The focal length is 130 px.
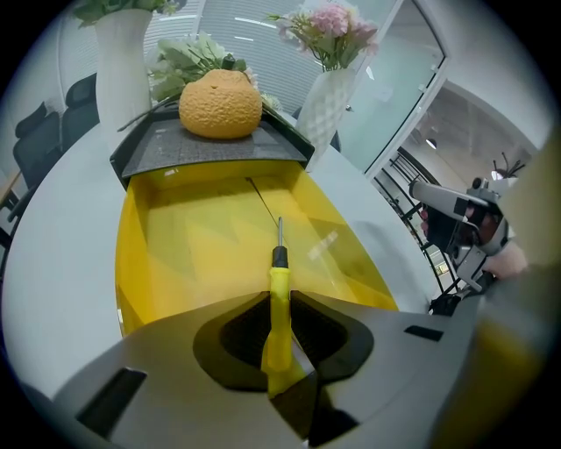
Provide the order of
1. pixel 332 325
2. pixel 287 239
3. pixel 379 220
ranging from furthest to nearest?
pixel 379 220 → pixel 287 239 → pixel 332 325

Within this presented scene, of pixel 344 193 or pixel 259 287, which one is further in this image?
pixel 344 193

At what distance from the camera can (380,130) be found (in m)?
1.136

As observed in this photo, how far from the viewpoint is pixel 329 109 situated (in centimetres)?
15.4

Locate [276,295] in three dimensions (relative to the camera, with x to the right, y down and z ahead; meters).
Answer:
(-0.003, 0.060, 0.106)

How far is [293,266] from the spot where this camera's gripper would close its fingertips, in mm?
28

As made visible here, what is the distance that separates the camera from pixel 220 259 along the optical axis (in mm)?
116

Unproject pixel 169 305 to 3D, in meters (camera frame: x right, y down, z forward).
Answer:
(-0.090, 0.065, 0.080)

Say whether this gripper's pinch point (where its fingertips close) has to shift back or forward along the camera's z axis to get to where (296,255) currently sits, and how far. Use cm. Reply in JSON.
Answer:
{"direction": "forward", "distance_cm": 3.3}

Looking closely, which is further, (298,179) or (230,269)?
(298,179)

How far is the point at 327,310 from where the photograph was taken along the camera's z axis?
67 mm

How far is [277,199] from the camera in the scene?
0.180 metres

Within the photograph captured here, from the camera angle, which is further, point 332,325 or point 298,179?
point 298,179

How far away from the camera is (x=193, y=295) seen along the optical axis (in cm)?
9.1

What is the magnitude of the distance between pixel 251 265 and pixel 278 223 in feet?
0.200

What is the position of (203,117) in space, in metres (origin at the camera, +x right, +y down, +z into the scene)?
(-0.072, -0.104, 0.095)

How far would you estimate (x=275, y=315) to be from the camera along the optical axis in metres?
0.099

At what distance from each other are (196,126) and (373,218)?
340 millimetres

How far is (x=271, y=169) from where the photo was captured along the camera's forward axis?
0.605 feet

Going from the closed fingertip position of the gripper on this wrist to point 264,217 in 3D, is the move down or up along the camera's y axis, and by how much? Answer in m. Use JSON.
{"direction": "up", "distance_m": 0.064}

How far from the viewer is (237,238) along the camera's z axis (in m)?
0.133

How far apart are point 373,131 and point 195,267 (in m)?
2.024

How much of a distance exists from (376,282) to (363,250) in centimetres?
3.7

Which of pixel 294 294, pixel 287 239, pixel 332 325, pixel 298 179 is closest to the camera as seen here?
pixel 332 325

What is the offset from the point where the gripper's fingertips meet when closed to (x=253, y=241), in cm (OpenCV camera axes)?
(-3.5, -3.7, 2.7)

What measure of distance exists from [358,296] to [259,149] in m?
0.206

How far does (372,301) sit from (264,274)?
0.121 m
